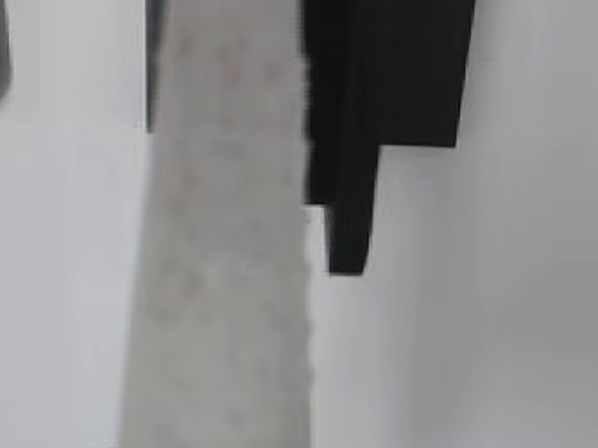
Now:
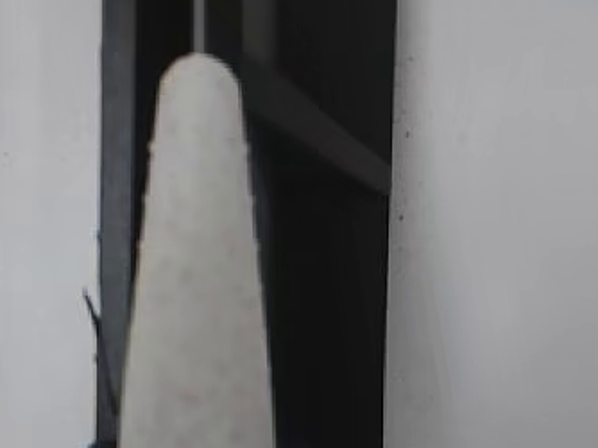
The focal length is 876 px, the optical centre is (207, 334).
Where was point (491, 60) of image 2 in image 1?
out of view
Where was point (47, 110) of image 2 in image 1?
out of view
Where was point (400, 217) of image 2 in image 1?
out of view
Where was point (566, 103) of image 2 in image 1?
out of view
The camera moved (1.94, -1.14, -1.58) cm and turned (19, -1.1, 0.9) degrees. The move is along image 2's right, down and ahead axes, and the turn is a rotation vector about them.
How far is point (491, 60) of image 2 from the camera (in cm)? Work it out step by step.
In image 1: out of view, so can't triangulate
Depth: about 23.1 cm
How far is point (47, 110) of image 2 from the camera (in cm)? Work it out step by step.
In image 1: out of view, so can't triangulate
Depth: about 24.5 cm
